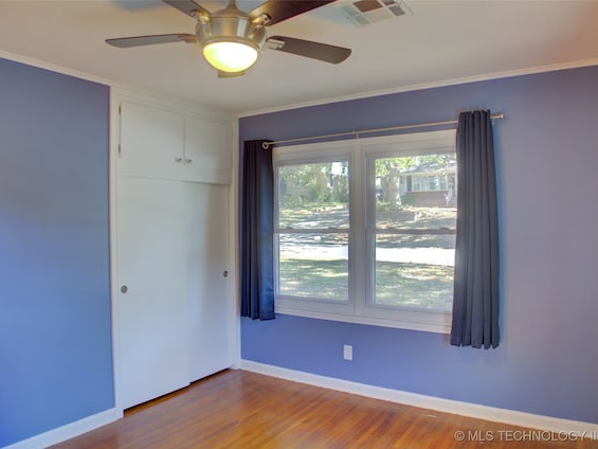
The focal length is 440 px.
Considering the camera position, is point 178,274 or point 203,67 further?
point 178,274

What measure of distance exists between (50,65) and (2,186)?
2.78ft

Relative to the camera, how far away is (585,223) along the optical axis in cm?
282

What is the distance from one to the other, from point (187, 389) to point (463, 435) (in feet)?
7.32

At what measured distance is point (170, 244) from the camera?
3.71m

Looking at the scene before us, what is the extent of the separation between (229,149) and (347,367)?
227 cm

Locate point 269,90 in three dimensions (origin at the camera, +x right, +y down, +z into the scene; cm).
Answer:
(-23, -105, 347)

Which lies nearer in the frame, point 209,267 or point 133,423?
point 133,423

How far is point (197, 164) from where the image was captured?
3.92m

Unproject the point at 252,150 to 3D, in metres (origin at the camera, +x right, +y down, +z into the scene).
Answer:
(-0.43, -0.68, 4.07)

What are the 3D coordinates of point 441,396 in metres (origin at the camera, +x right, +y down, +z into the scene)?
(1.07, 1.29, 3.27)

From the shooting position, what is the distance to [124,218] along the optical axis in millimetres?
3342

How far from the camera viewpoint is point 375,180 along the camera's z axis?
359 cm

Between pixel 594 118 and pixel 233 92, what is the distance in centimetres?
257

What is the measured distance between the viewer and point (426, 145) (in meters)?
3.34

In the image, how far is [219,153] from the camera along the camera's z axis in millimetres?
4137

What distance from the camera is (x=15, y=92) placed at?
2738 mm

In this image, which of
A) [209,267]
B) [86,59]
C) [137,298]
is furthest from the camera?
[209,267]

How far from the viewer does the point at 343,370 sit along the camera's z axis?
371cm

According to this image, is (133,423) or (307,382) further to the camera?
(307,382)

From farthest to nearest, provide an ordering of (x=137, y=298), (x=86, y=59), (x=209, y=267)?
(x=209, y=267) → (x=137, y=298) → (x=86, y=59)

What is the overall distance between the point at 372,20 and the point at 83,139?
2.11 metres

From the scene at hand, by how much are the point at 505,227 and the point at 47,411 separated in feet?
10.8
